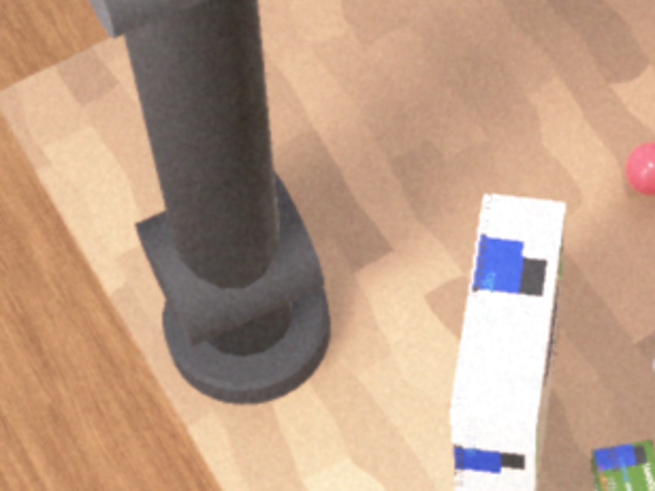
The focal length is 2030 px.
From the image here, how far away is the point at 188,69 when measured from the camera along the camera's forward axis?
1089 millimetres

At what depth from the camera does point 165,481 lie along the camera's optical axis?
2.516 metres

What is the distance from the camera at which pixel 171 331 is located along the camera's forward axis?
5.080 feet

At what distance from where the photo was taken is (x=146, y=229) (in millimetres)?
1439

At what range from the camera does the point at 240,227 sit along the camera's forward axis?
52.02 inches

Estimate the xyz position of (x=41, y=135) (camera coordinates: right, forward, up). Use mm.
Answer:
(-230, 1682, 89)

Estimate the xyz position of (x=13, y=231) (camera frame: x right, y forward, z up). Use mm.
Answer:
(-406, 2701, 17)

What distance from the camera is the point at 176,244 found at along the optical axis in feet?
4.589

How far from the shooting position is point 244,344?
1.517 metres

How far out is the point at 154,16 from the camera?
98.9cm

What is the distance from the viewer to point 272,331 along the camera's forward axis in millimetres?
1518
